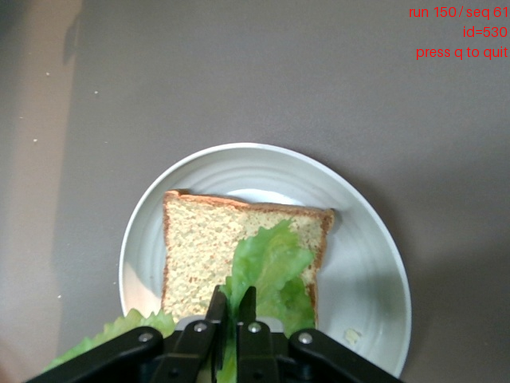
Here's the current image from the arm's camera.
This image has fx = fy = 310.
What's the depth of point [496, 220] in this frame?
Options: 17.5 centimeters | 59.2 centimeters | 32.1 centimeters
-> 17.5 centimeters
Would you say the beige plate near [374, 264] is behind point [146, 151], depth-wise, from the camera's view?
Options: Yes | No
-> No
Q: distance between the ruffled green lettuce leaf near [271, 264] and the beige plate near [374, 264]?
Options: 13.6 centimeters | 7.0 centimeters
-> 7.0 centimeters
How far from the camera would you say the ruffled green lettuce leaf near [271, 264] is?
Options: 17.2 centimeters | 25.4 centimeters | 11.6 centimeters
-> 17.2 centimeters
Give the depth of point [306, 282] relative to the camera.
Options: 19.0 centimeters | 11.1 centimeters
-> 19.0 centimeters
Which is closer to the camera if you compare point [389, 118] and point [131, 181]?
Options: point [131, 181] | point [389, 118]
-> point [389, 118]
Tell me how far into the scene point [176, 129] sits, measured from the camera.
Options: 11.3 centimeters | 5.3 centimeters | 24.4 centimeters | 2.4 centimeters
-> 24.4 centimeters
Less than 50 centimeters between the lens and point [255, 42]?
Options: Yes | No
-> Yes
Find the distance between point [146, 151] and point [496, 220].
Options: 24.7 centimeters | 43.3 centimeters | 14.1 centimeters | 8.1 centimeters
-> 24.7 centimeters
